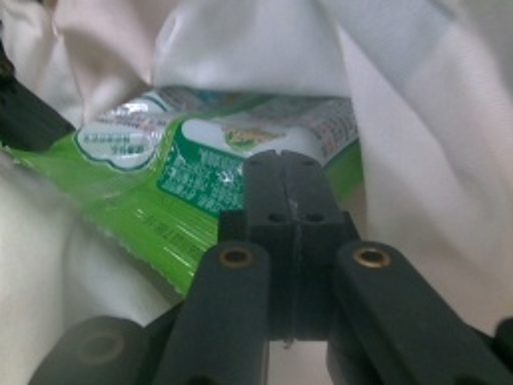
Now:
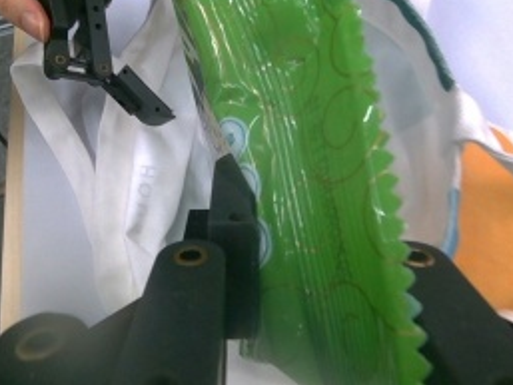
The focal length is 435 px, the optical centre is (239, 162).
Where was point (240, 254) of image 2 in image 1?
on the gripper
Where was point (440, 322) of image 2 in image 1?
on the gripper
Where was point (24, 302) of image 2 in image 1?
out of view
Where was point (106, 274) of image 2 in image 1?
out of view
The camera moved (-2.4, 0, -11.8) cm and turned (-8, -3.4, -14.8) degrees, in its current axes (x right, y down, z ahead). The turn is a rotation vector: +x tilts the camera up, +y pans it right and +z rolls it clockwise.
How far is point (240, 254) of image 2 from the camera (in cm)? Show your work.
Match in image 1: it moves with the camera, so can't triangulate
Estimated depth ≈ 8.1 cm
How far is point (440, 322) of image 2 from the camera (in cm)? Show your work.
Match in image 1: it moves with the camera, so can't triangulate
Estimated depth ≈ 5.9 cm
